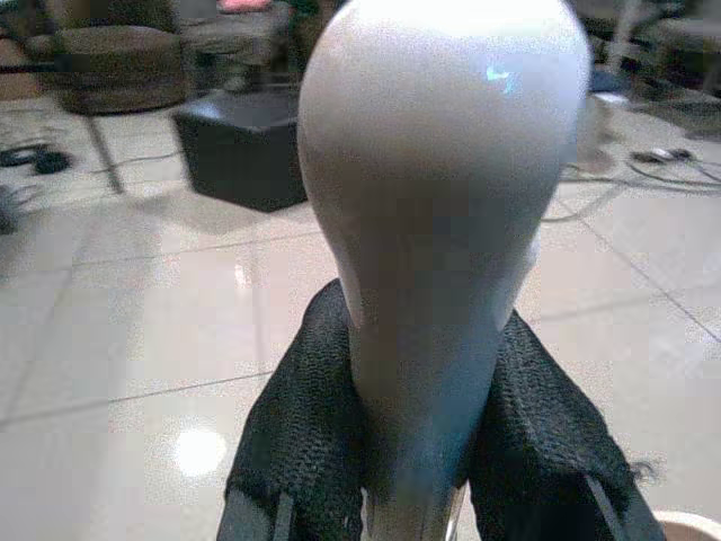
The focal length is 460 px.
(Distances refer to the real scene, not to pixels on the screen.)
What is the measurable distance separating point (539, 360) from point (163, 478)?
3.012ft

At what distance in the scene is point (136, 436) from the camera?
0.88 meters

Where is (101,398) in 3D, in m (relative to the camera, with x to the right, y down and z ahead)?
(-0.532, 0.253, 0.945)

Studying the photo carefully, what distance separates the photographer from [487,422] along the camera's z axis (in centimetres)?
6.5

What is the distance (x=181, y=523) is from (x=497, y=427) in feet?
2.85

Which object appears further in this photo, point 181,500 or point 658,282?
point 658,282

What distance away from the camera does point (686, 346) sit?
3.426 feet

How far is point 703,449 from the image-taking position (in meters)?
0.86

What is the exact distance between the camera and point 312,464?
0.05m

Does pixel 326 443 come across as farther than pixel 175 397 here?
No

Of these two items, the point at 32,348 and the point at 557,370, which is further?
the point at 32,348

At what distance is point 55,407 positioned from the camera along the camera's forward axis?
93.0cm

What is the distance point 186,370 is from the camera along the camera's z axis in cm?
99.9

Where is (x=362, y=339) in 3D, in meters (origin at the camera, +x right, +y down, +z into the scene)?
(0.000, 0.008, 0.059)

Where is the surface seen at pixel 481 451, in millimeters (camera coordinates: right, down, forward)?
(17, 26, 67)

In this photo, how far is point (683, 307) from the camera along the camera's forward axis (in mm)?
1148

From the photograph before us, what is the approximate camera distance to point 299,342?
7.0cm

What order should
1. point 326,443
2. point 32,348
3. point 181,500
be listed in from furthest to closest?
point 32,348
point 181,500
point 326,443

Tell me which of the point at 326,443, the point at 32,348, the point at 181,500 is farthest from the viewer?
the point at 32,348

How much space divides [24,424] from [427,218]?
3.663 ft

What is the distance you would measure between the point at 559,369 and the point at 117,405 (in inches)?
41.02

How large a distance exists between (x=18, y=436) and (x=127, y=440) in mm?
212
